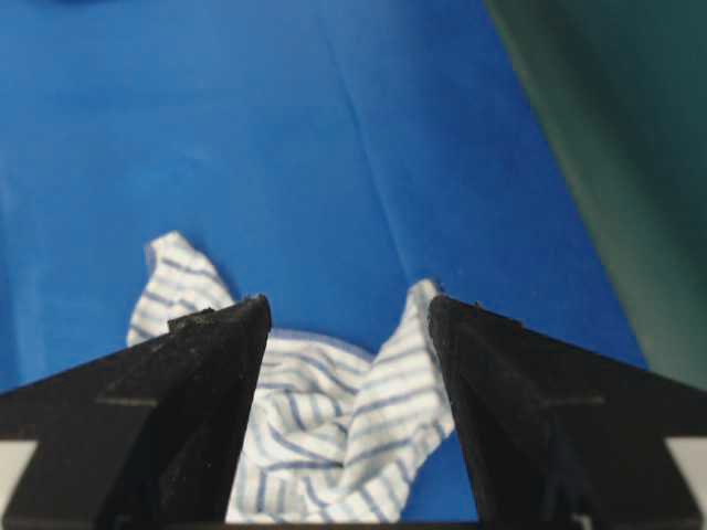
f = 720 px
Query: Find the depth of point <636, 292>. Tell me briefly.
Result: In this image, the depth of point <636, 292> is roughly 515 mm.
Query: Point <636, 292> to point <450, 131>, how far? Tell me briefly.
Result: The straight-line distance between point <636, 292> and point <450, 131> is 186 mm.
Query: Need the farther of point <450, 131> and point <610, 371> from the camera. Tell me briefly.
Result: Comparing point <450, 131> with point <610, 371>, the object at greater depth is point <450, 131>.
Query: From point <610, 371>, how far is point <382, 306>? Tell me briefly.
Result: The vector from point <610, 371> to point <382, 306> has a length of 411 mm.
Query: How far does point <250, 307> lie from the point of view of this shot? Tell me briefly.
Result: The depth of point <250, 307> is 136 mm.
